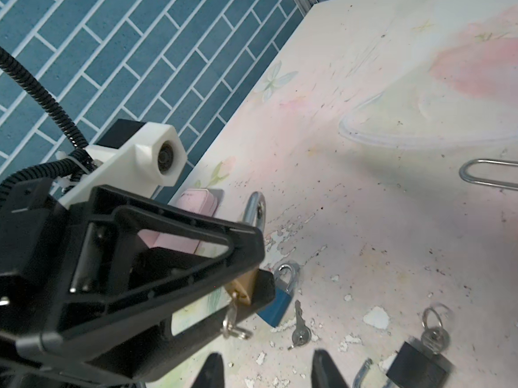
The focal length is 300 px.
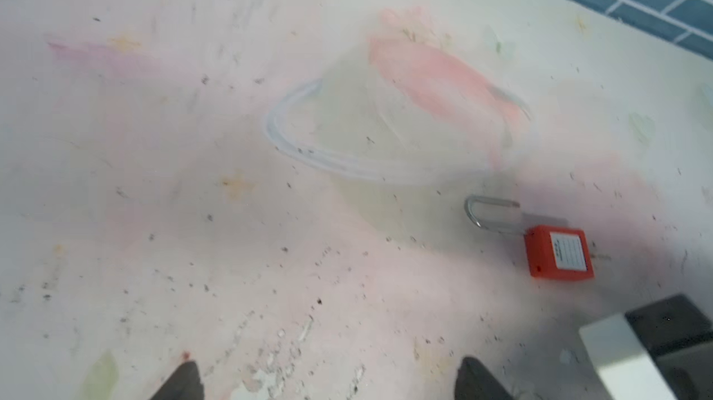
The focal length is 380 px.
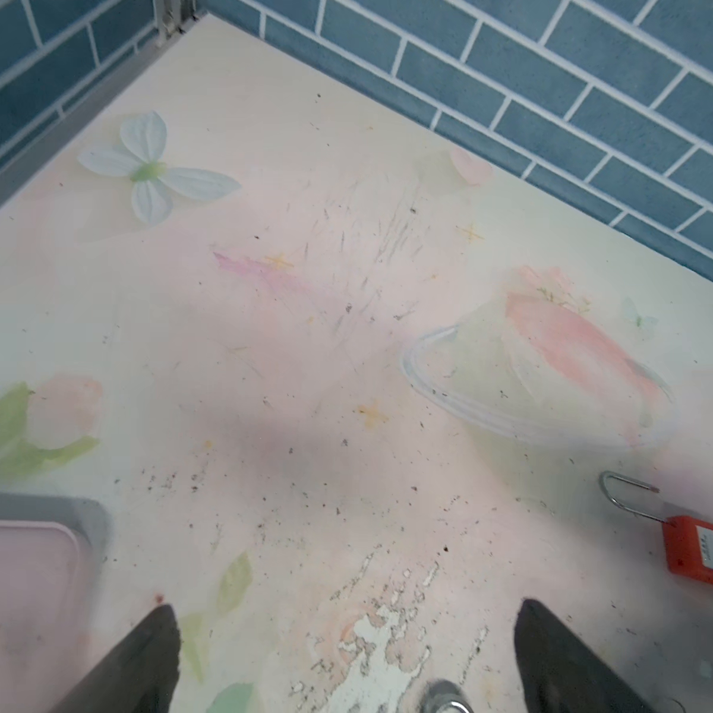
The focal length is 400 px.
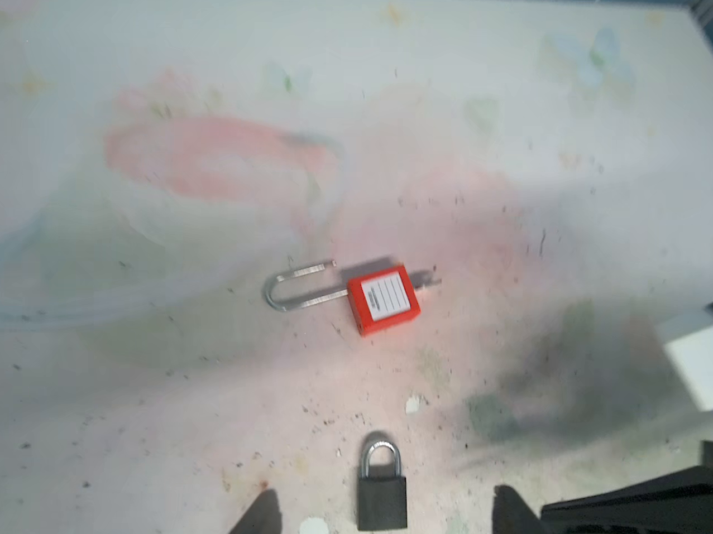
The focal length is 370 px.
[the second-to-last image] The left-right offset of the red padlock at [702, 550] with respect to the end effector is 27 centimetres to the right.
